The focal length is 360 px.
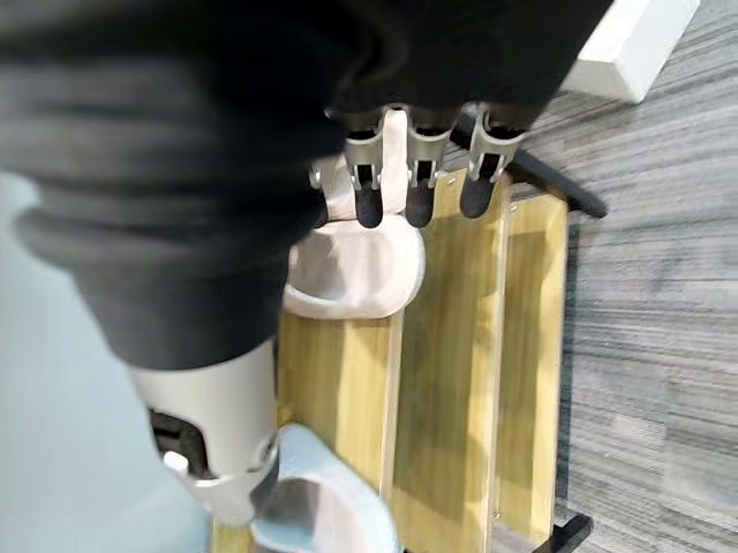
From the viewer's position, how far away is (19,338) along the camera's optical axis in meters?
0.335

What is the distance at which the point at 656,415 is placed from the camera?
538 millimetres

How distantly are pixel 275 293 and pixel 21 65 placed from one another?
39 mm

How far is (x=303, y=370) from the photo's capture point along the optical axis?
18.32 inches

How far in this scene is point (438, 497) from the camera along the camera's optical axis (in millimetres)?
478

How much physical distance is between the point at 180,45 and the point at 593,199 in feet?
2.248

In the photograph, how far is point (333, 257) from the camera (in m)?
0.383

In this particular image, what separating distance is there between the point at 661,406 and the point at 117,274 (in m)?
0.714

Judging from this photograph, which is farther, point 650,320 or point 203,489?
point 650,320

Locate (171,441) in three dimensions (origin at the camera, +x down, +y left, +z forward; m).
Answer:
(0.026, 0.031, 0.061)

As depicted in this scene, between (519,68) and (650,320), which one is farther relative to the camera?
(650,320)

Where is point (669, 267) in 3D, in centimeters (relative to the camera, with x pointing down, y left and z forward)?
(-3.6, -47.8, 54.2)

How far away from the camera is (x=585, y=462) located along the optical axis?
603 millimetres

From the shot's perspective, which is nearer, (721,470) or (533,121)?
(533,121)

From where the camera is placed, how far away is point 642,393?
553mm

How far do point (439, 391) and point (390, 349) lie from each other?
186 millimetres

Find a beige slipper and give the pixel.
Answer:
(352, 271)

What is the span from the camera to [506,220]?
46.4cm
